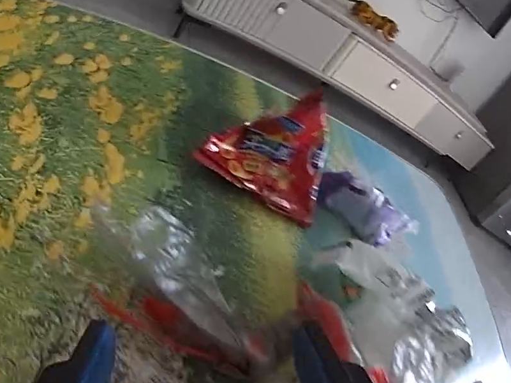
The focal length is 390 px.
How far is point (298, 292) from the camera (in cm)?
20.6
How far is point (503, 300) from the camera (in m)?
1.515
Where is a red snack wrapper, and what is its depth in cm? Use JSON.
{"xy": [272, 156], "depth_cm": 23.7}
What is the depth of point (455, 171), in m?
2.016
